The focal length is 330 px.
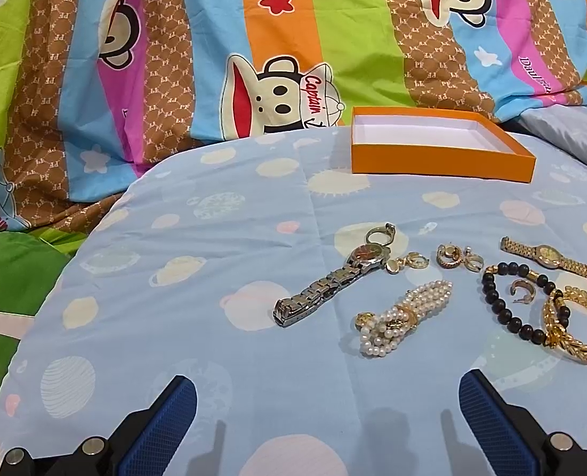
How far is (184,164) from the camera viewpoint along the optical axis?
16.99 inches

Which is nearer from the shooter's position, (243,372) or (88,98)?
(243,372)

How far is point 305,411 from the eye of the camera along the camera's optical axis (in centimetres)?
13.5

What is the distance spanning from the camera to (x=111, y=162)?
1.859 ft

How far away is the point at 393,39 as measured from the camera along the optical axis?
525mm

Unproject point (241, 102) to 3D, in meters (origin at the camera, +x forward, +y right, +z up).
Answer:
(0.537, -0.093, 0.238)

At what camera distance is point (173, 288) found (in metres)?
0.223

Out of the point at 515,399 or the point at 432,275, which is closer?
the point at 515,399

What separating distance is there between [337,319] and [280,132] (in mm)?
380

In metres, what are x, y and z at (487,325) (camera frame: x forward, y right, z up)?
(0.156, 0.108, -0.047)

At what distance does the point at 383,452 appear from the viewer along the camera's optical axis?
4.41 inches

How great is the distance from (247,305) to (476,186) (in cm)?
24.9

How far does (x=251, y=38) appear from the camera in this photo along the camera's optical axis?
1.674 feet

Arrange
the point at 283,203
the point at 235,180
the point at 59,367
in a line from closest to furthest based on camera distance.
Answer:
the point at 59,367 → the point at 283,203 → the point at 235,180

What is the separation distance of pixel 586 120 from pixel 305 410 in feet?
2.313

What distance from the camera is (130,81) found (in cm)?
56.6

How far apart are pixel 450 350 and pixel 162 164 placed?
1.497ft

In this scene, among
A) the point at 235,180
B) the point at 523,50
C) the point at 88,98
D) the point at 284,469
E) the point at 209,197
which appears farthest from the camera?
the point at 523,50

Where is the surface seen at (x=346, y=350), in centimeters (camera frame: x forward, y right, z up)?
(16.2, 2.7, -5.8)

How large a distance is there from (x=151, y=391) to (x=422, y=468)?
0.463 ft

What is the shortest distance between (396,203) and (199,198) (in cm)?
19.8

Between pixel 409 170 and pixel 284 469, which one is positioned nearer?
pixel 284 469

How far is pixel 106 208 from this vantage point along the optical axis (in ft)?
1.758
